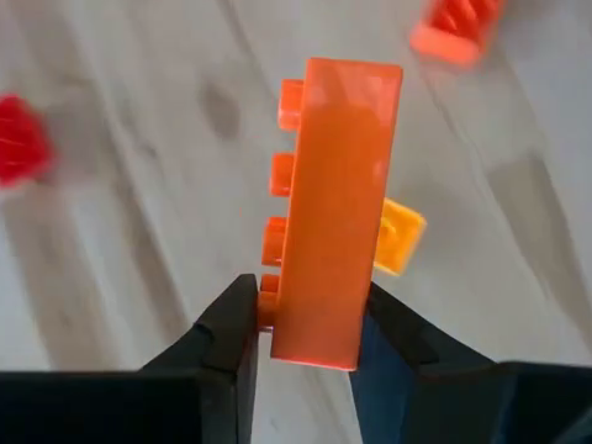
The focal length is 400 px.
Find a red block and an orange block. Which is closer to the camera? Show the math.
Red block: pixel (5, 123), depth ≈ 22.9 cm
Orange block: pixel (339, 106), depth ≈ 8.4 cm
Depths: 8.4 < 22.9
Answer: orange block
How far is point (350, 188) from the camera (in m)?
0.084
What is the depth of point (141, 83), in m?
0.247
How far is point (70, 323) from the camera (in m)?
0.238
